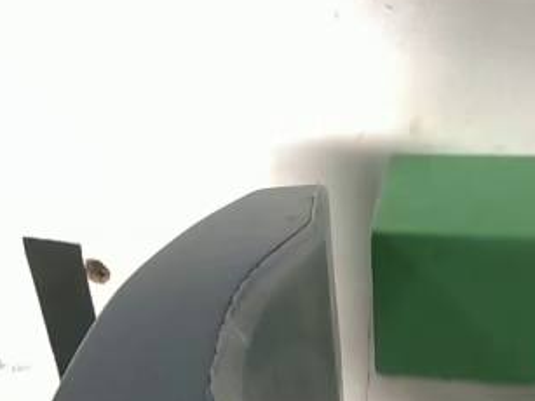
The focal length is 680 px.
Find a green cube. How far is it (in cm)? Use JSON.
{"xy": [467, 264], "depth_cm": 13.6}
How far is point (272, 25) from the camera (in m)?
0.16
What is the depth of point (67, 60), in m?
0.18
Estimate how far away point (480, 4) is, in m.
0.15
